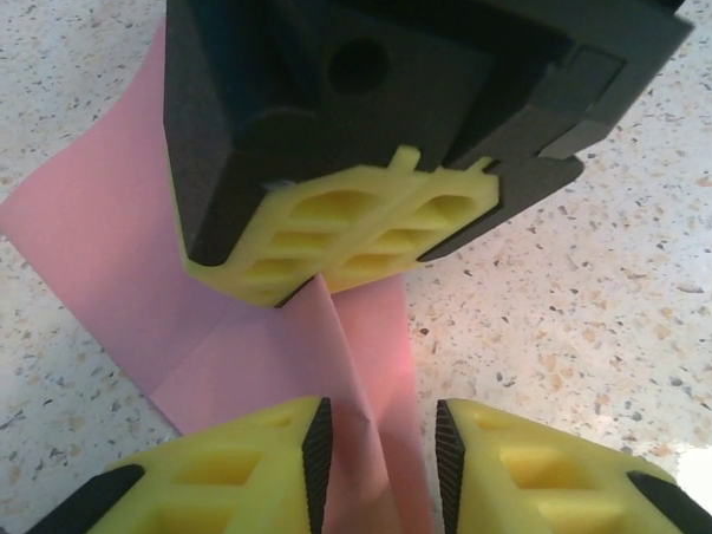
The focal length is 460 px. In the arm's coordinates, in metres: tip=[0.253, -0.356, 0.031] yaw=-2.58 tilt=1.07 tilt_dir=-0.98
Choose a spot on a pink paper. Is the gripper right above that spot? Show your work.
Pink paper: at (214, 358)
Spot straight below the gripper: (387, 435)
Error right in the picture ~ -0.047 m
Error up in the picture ~ 0.021 m
Picture right, in the arm's axes = (cos(yaw), sin(yaw)) = (cos(-2.58), sin(-2.58)) = (-0.846, -0.533)
Picture up, in the arm's axes = (-sin(yaw), cos(yaw)) = (0.533, -0.846)
Move = error right * picture right + error up * picture up = -0.047 * (-0.846, -0.533) + 0.021 * (0.533, -0.846) = (0.051, 0.007) m
Goal = tip + move = (0.253, -0.356) + (0.051, 0.007) = (0.304, -0.349) m
Distance to move = sqrt(0.051**2 + 0.007**2) = 0.051 m
Lined up (within 0.02 m)? 0.051 >= 0.02, so no
